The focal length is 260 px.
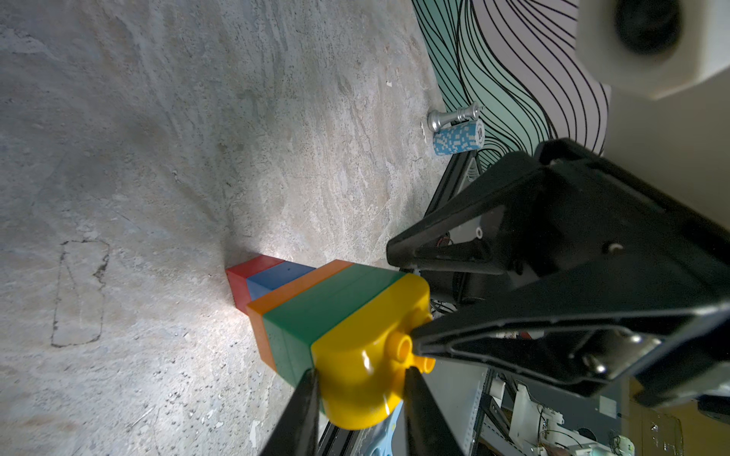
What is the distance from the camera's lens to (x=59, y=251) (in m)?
0.14

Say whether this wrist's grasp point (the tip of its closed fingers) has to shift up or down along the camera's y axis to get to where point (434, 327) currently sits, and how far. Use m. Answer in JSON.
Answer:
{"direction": "up", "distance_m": 0.017}

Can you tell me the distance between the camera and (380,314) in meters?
0.10

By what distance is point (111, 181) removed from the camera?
5.83 inches

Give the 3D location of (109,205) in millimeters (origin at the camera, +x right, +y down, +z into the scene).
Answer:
(-145, -15, 148)

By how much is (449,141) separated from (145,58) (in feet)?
1.21

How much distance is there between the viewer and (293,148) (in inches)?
9.11

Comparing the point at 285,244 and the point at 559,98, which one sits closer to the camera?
the point at 285,244

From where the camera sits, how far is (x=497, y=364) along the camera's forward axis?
105mm

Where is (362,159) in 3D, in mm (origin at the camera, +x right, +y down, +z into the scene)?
(2, -79, 296)

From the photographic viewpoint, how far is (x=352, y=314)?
0.344 feet

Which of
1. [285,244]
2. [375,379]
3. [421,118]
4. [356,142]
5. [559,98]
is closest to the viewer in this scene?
[375,379]

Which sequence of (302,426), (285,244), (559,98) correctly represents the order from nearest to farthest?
(302,426)
(285,244)
(559,98)

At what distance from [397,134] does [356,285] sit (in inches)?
10.54

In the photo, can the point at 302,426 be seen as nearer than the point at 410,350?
Yes

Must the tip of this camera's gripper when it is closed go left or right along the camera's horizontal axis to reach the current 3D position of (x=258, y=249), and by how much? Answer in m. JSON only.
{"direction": "left", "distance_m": 0.085}

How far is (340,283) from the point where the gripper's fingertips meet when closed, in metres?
0.04

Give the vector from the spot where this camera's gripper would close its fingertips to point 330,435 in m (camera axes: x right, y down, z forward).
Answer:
(-0.033, 0.158, 0.186)

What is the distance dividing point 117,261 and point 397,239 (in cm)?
16.5

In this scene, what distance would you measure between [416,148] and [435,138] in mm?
56

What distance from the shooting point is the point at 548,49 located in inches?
15.16

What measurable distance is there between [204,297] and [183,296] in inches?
0.52

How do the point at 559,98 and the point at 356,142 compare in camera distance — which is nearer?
the point at 356,142

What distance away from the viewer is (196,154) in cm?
17.7

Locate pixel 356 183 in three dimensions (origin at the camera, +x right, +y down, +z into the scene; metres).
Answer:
(-0.004, -0.052, 0.291)

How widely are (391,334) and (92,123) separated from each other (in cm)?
19.0

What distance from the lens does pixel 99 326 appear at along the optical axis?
0.15 meters
